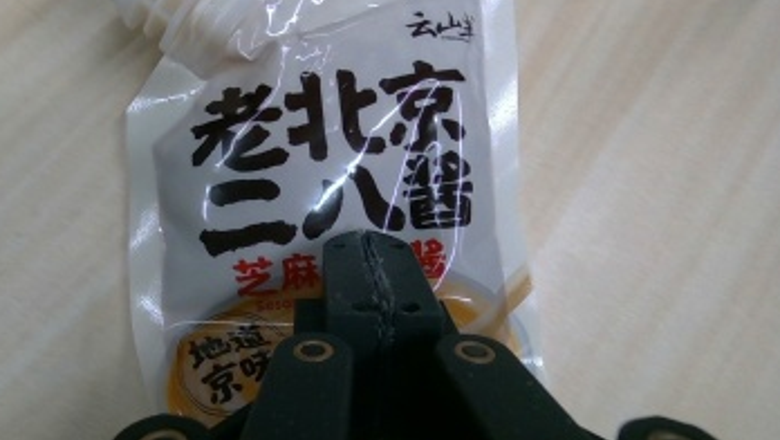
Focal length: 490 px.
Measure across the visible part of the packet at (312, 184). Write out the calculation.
Real span ≈ 9.3 cm
Edges: (131, 200), (515, 168)
Span in the image = sqrt((515 - 131)^2 + (200 - 168)^2) = 385 px
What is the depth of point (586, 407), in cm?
11.8
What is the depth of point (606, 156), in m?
0.132
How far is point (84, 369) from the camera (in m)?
0.104
